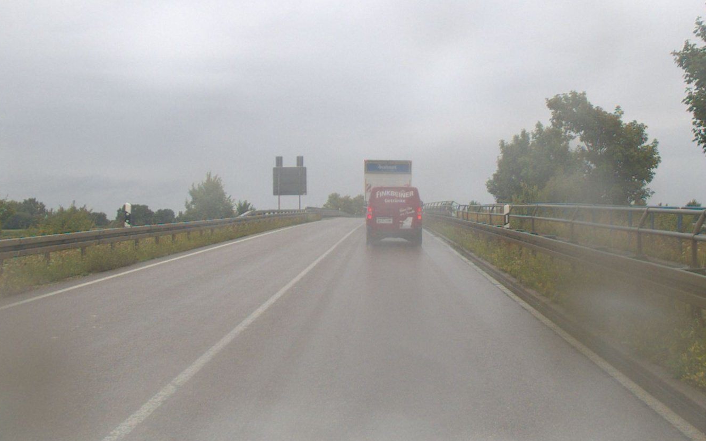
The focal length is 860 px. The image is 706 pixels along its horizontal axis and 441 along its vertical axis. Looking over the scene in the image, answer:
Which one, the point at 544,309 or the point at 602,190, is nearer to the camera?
the point at 544,309

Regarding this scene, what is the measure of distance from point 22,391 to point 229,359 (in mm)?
1970

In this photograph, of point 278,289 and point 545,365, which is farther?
point 278,289

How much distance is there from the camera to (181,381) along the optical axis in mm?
7156

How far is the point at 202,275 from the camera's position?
16871 millimetres

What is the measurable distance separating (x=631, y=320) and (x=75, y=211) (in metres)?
21.6

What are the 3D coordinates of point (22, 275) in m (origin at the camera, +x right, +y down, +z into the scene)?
(-5.94, 0.94, 15.80)

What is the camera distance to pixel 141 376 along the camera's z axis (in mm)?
7438

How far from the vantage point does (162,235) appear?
23.8m

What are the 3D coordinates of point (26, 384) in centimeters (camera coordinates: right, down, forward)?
(-268, 128, 723)

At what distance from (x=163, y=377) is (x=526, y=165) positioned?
45.3 meters

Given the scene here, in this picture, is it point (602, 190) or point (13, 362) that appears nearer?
point (13, 362)

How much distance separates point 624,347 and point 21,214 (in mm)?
22600

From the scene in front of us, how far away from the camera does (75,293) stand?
13.6 m

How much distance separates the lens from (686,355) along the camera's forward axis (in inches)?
288

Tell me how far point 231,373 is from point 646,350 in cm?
380

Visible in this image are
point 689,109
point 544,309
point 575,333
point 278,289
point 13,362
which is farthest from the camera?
point 689,109

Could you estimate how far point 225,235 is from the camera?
3198cm

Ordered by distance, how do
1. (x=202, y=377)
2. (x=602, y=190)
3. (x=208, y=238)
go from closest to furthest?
(x=202, y=377)
(x=208, y=238)
(x=602, y=190)

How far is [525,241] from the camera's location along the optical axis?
60.6 feet

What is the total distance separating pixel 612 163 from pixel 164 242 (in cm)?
2011

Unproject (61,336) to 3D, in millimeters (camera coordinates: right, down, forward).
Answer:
(-3153, 1191, 9500)

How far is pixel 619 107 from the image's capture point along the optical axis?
3640cm
